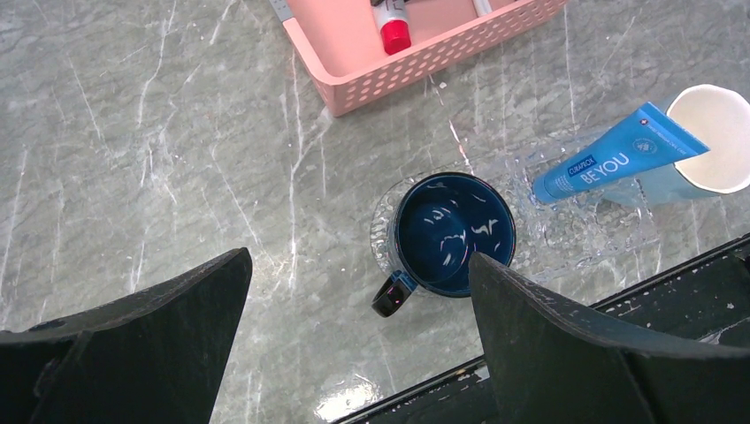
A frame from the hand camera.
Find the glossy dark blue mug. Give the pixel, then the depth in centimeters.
column 451, row 231, 34.2 centimeters
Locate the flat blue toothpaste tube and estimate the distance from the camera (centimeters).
column 619, row 155, 26.2 centimeters
